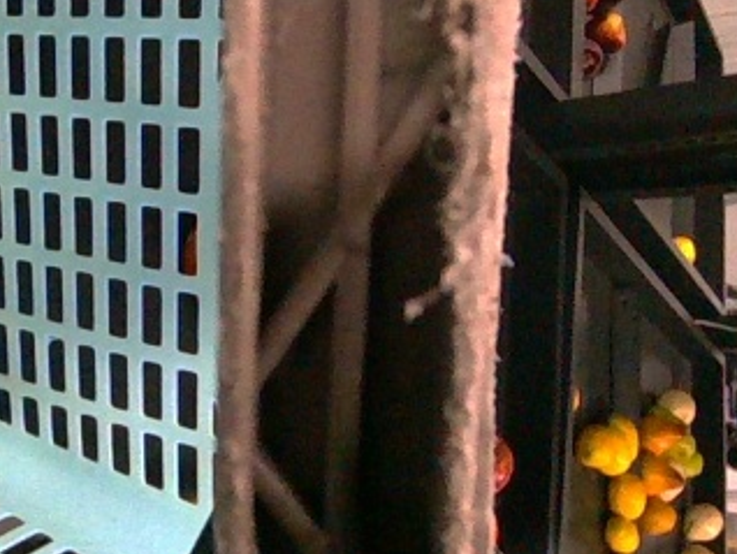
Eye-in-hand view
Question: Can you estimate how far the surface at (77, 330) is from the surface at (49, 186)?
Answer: Around 0.052 meters.

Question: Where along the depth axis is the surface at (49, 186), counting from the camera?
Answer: Around 0.311 meters.

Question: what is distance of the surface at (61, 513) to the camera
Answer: Around 0.321 meters.

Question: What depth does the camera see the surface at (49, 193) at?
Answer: Around 0.312 meters.

